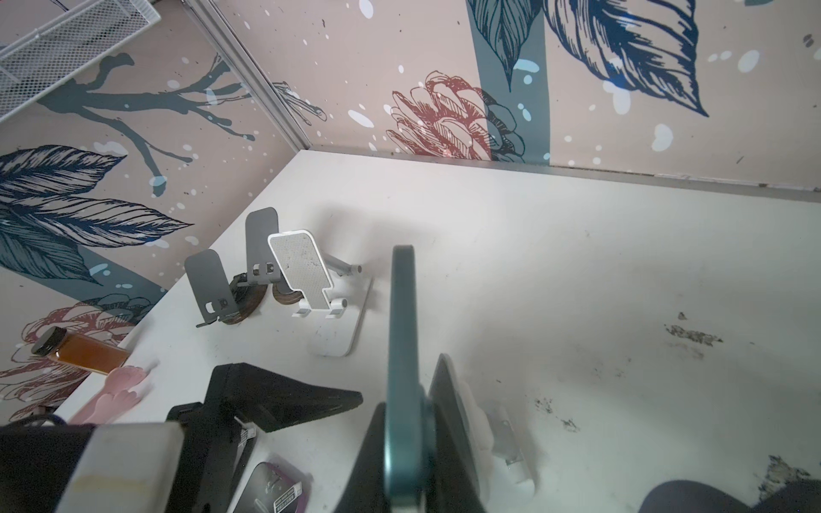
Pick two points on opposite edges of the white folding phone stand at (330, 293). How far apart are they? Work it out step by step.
True span ≈ 13.8 cm
Endpoints: (311, 233), (349, 350)
Span in pixels = √((349 - 311)² + (350 - 233)²) = 123 px
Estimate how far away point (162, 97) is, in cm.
57.4
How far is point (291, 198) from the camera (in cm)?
61.5
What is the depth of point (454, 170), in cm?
44.5
